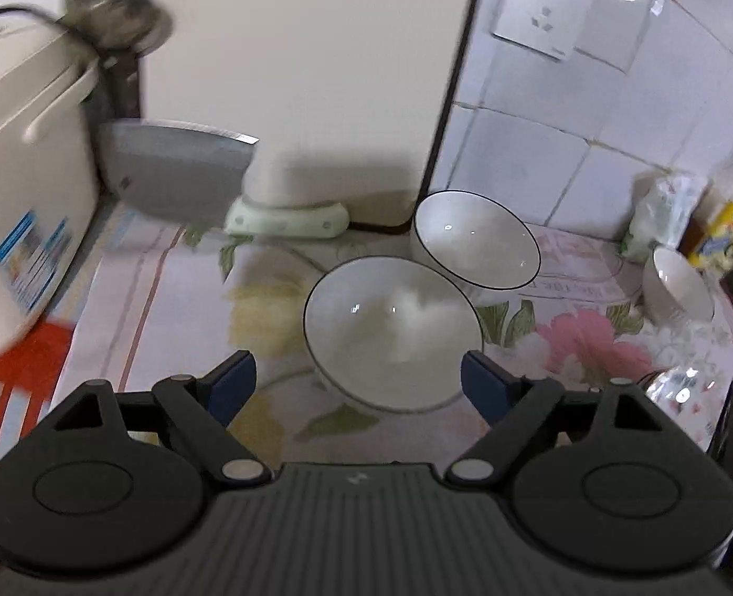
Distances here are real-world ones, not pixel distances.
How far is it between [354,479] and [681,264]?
0.537m

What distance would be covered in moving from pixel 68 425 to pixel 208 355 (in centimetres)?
20.7

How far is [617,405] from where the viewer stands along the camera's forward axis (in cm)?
7.5

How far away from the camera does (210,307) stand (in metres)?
0.292

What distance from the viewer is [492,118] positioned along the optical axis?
0.347 meters

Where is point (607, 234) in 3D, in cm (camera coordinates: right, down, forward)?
(34.0, -8.2, 47.4)

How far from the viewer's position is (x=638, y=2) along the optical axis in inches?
8.82

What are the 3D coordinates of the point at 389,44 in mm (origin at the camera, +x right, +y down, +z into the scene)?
(18, -191, 254)

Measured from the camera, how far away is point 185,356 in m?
0.264

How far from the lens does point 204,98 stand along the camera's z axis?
275 mm

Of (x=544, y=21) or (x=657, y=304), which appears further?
(x=657, y=304)

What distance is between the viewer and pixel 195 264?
0.312 meters

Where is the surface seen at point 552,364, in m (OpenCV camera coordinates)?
(0.169, 0.062, 0.327)

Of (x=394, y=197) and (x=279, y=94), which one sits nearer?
(x=279, y=94)

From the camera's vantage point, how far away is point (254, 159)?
0.319 m

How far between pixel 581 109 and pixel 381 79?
22.2cm

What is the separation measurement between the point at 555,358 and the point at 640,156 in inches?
11.03

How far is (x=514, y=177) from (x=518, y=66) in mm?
133

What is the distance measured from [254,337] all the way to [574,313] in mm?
312

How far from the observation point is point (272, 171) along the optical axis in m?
0.328

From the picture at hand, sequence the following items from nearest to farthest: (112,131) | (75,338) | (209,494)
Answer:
1. (209,494)
2. (75,338)
3. (112,131)

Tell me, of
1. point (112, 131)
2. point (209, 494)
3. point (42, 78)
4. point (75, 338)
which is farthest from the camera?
point (112, 131)

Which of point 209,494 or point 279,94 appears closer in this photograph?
point 209,494
